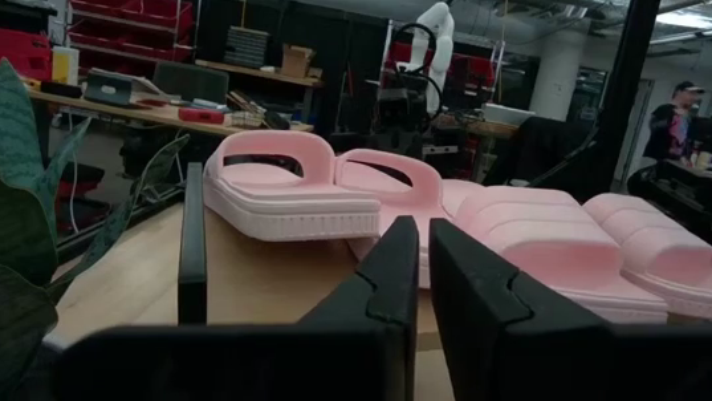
**Question:** does the plant near (7,292) fall within 8.4 cm of gripper tips
Return a boolean.
**Answer:** false

**Question:** does the pale pink foam slide near (670,259) fall within 40 cm of gripper tips
Return a boolean.
**Answer:** true

